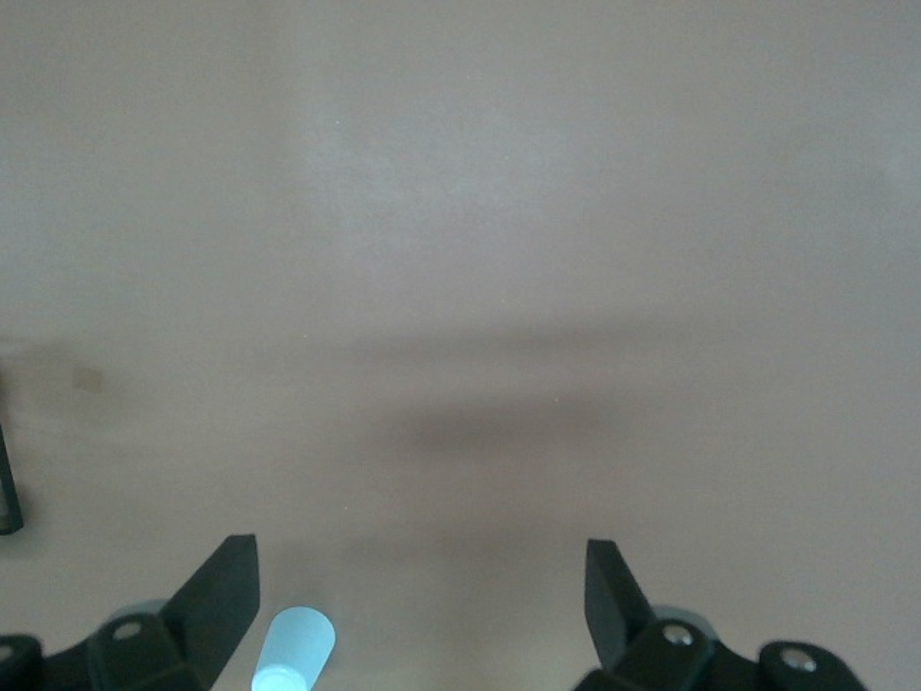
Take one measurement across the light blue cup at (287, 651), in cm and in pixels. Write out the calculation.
Actual span ≈ 7.0 cm
Edges: (263, 643), (326, 664)
Span in the image = √((326 - 263)² + (664 - 643)²) = 66 px
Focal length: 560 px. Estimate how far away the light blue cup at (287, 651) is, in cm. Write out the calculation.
Distance from the camera = focal length · actual span / span in the image = 560 · 7.0 / 66 = 59.4 cm
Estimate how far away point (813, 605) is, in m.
0.62
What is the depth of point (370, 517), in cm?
60.7
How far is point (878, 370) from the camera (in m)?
0.58
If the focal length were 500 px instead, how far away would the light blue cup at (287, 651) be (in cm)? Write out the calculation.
Distance from the camera = focal length · actual span / span in the image = 500 · 7.0 / 66 = 53.0 cm
